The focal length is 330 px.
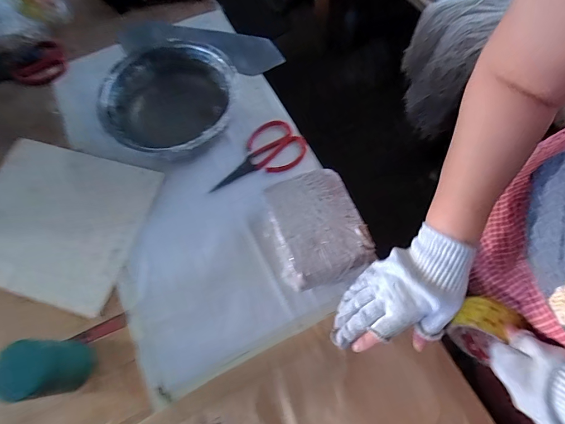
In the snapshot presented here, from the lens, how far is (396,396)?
1.313ft

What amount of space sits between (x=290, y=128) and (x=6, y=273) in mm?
496

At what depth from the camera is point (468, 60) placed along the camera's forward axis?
0.839 metres

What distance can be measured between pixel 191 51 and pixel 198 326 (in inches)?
18.29

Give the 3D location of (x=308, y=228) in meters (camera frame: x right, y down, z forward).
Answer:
(0.035, 0.022, 0.447)

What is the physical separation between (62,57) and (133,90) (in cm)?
26.0

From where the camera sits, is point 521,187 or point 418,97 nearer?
point 521,187

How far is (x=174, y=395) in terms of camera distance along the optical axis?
0.423 metres

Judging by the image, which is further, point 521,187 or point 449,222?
point 521,187

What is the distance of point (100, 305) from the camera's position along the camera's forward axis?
18.78 inches

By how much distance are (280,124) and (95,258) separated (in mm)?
371

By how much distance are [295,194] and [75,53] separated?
60.5 cm

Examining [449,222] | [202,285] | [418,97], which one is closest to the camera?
[449,222]

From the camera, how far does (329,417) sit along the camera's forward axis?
0.402 metres

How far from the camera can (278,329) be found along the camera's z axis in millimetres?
453

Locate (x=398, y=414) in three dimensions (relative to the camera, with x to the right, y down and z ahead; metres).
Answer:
(0.138, 0.242, 0.394)

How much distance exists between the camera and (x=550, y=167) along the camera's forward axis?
34.9 cm

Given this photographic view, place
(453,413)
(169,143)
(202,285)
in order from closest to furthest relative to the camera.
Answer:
(453,413) → (202,285) → (169,143)

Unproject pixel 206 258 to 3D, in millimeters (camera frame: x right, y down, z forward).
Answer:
(-114, 69, 494)

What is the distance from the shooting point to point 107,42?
0.714 metres

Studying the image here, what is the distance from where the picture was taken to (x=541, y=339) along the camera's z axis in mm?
361

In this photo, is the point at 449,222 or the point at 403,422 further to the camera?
the point at 403,422

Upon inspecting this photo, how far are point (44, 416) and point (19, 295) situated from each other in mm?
171
